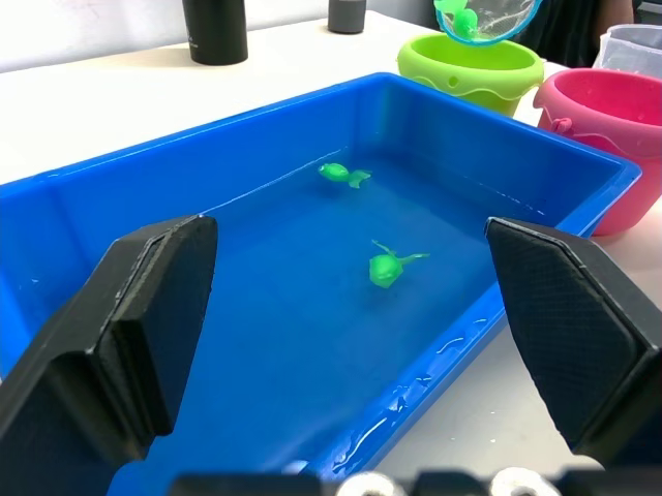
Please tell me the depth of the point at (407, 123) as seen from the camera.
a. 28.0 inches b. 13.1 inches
b. 13.1 inches
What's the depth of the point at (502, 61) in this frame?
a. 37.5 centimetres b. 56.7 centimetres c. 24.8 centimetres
a. 37.5 centimetres
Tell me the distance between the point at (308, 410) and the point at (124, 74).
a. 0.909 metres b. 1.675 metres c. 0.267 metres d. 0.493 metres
d. 0.493 metres
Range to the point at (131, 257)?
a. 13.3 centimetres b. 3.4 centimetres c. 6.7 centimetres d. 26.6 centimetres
c. 6.7 centimetres
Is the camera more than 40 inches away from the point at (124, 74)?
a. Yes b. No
b. No
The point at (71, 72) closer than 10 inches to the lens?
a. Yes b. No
b. No
